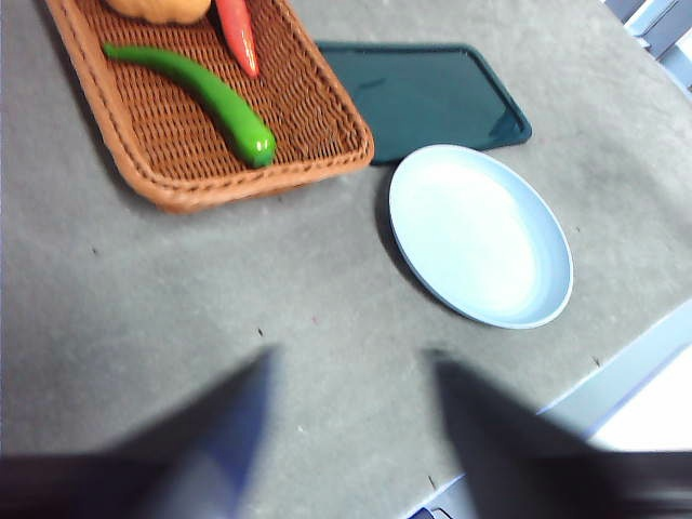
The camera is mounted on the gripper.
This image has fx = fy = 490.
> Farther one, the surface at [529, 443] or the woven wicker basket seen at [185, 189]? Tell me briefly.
Looks like the woven wicker basket seen at [185, 189].
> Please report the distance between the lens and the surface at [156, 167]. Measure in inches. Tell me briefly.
Close to 14.3 inches.
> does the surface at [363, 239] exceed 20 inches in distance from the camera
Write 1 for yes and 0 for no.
0
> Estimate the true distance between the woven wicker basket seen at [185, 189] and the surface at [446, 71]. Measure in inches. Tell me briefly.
It's about 16.1 inches.
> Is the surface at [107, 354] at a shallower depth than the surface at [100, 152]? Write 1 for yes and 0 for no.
1
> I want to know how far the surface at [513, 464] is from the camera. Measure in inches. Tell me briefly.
3.0 inches, roughly.
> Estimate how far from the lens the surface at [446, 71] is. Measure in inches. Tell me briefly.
It's 23.6 inches away.
